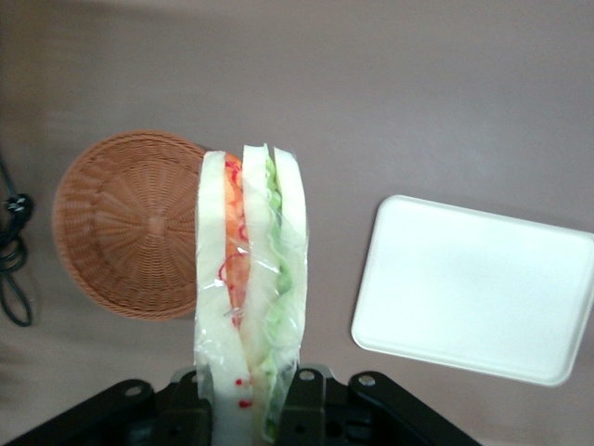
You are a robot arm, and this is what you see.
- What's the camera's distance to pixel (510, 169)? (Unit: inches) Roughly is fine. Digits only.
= 23
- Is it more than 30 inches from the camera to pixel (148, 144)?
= Nope
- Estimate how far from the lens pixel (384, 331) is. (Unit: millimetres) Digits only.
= 610
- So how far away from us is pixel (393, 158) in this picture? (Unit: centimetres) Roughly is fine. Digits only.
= 58
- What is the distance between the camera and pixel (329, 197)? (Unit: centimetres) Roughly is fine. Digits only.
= 59
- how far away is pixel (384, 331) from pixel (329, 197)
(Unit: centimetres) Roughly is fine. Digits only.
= 25
